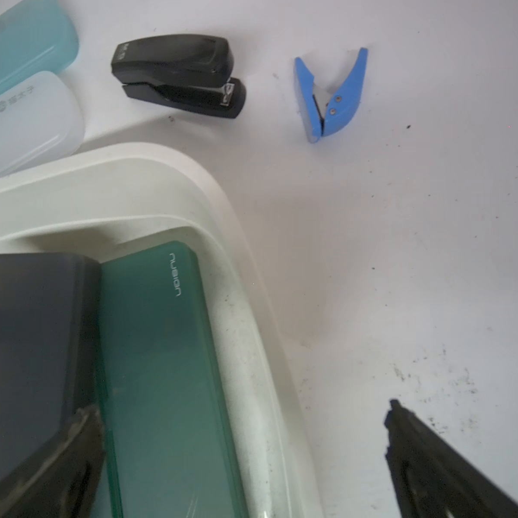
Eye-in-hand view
If this photo were flipped top-to-bottom, on which side would the black stapler at (x=172, y=71) appear, left or right?
=> left
Which half of the frame is the better place to drop a tool that must not touch the part of the light teal case at (x=27, y=42), left or right?
=> right
Which way should the gripper move sideways to back away from the black stapler at (x=172, y=71), left or right, from the camera's view?
=> right
